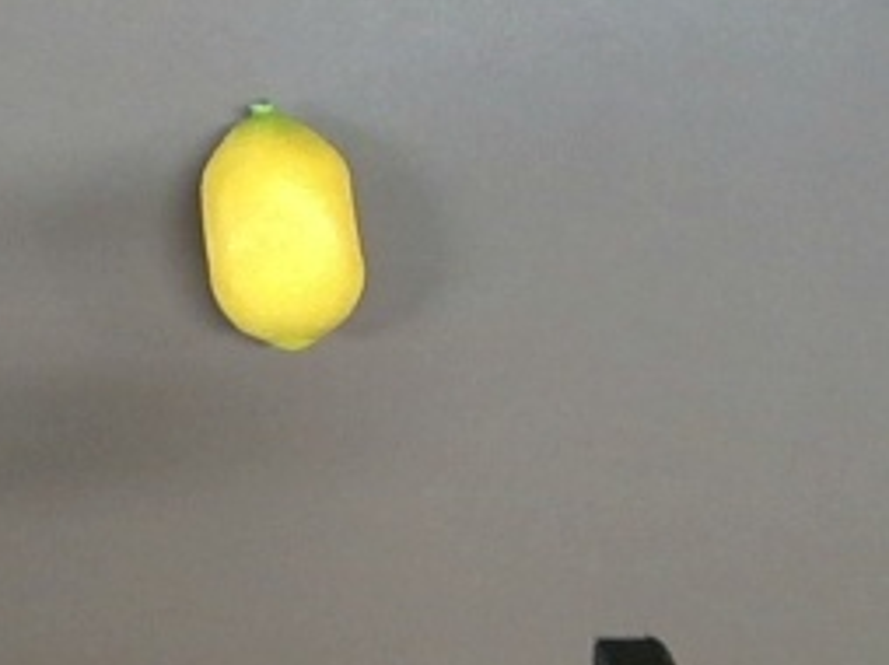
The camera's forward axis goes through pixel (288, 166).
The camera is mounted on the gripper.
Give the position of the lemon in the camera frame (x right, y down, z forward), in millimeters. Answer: (-1, 29, 475)
